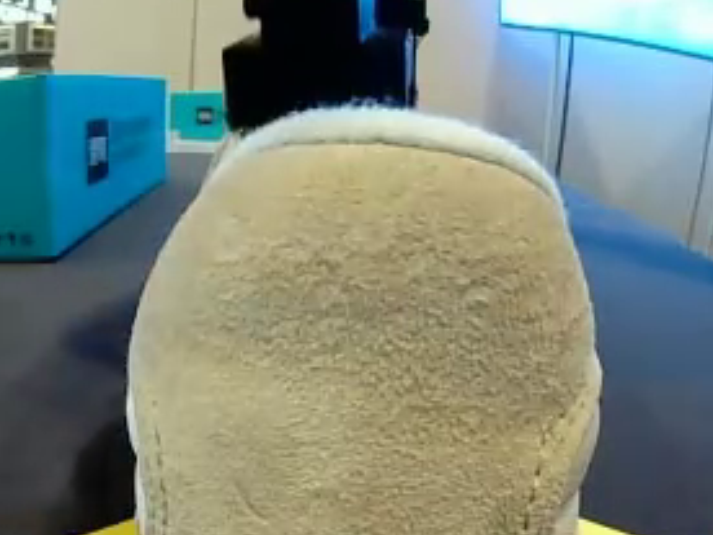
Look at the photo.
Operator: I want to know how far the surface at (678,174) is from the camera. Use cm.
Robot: 216.0 centimeters
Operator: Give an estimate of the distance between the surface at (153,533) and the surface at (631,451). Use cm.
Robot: 20.1 centimeters
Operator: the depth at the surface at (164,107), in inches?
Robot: 26.1 inches
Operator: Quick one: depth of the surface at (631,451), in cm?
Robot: 19.7 centimeters
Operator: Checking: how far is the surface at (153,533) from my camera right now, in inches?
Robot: 2.3 inches
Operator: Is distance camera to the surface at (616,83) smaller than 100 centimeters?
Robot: nope
